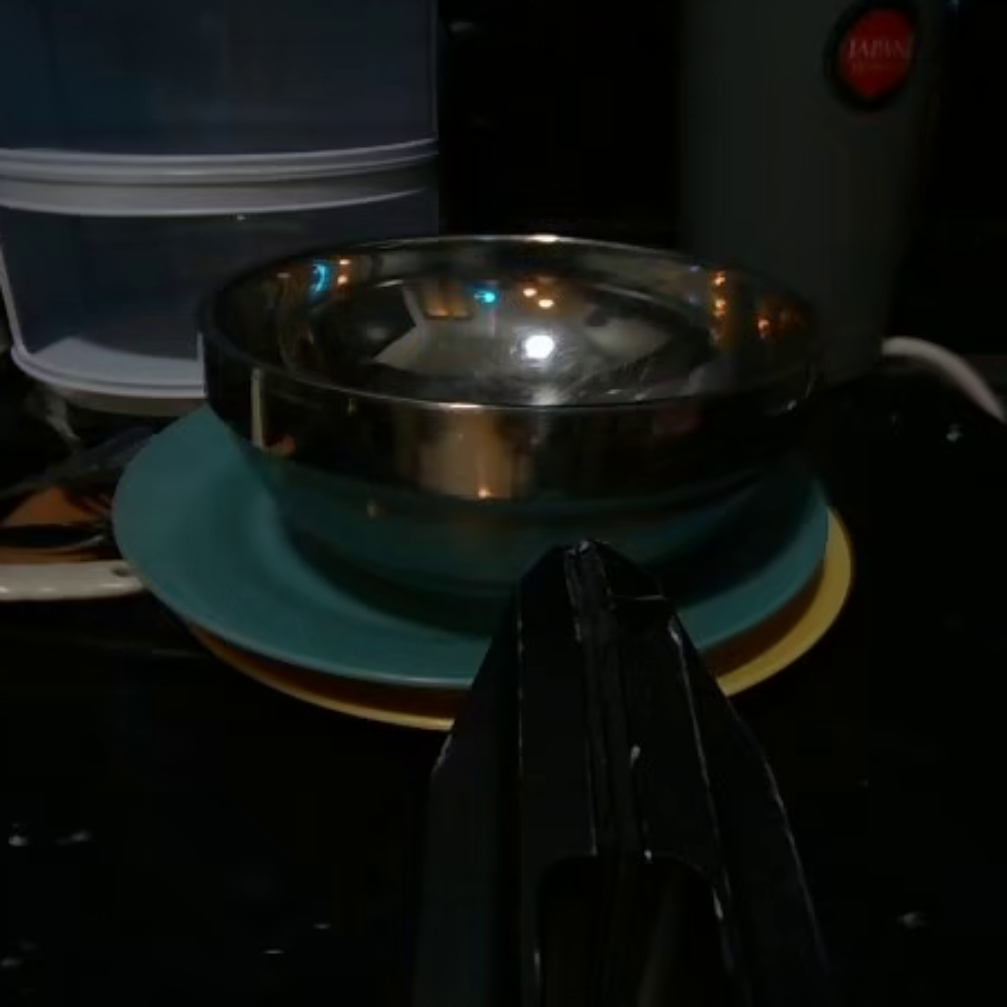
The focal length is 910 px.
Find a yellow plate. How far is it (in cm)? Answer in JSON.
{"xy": [782, 638], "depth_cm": 23.6}
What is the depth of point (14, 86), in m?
0.420
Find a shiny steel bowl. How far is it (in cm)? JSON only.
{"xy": [453, 408], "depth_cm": 19.8}
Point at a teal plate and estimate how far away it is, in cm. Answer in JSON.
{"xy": [204, 538], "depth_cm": 26.1}
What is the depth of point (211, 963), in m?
0.170
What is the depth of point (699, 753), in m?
0.074
